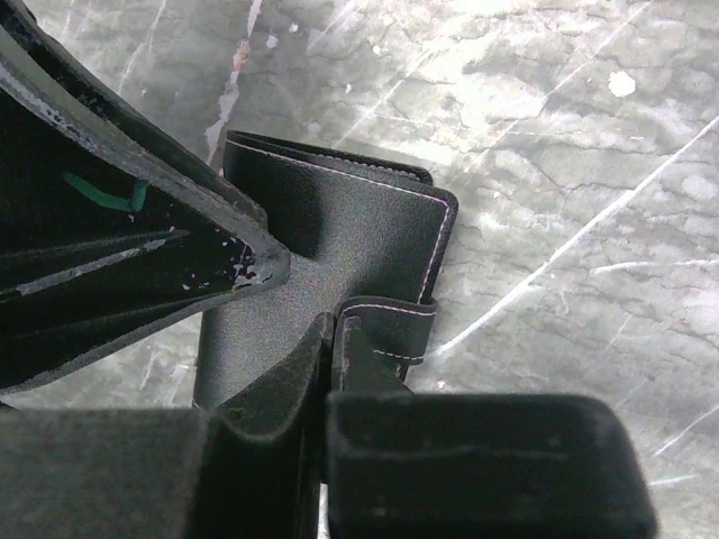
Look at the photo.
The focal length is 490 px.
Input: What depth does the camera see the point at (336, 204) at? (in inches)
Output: Estimated at 6.1 in.
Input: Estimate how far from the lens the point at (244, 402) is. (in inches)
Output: Around 3.2 in.
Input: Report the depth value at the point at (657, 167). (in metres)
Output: Looks like 0.150 m.
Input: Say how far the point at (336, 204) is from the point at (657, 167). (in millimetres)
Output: The distance is about 100 mm.
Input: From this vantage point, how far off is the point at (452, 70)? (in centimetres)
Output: About 15.5 cm from the camera.
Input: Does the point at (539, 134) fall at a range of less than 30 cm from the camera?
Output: yep
